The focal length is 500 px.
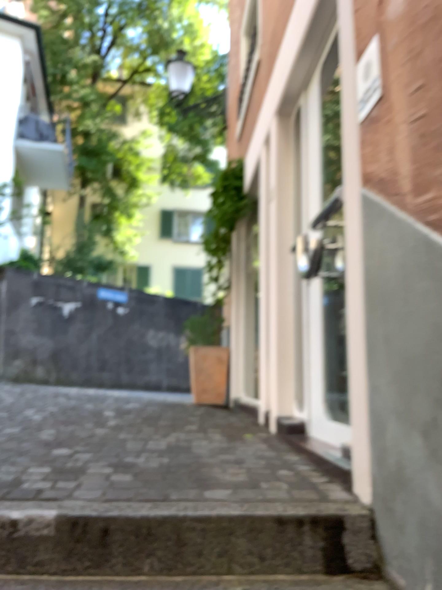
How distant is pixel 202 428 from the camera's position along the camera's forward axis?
2.96 meters

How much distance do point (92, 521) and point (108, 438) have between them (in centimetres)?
116

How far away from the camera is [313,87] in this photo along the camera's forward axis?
269 centimetres

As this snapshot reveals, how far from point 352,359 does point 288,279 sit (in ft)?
4.64

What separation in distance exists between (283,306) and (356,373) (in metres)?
1.47

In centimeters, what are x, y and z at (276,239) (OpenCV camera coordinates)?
(35, -35, 324)

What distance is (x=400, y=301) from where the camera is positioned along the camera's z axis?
1.32 meters

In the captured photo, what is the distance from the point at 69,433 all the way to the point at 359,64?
2.19 metres

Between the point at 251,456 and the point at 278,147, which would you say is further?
the point at 278,147

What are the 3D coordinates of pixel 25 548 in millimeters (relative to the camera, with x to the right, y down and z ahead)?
(-539, 699, 1380)

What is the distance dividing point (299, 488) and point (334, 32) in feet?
6.60

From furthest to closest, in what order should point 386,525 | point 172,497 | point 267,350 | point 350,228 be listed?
point 267,350 → point 350,228 → point 172,497 → point 386,525

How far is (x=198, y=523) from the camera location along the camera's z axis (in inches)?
55.9

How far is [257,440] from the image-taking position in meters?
2.56

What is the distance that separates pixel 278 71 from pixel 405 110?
1.95 meters

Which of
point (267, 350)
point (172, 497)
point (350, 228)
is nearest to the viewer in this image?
point (172, 497)

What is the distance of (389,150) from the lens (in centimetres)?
146

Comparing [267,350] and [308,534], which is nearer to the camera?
[308,534]

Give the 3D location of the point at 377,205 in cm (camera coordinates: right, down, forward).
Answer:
(46, -26, 150)

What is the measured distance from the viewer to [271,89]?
11.0ft

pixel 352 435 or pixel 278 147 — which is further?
pixel 278 147

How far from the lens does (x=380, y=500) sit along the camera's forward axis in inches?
56.5

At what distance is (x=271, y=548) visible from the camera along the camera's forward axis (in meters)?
1.42
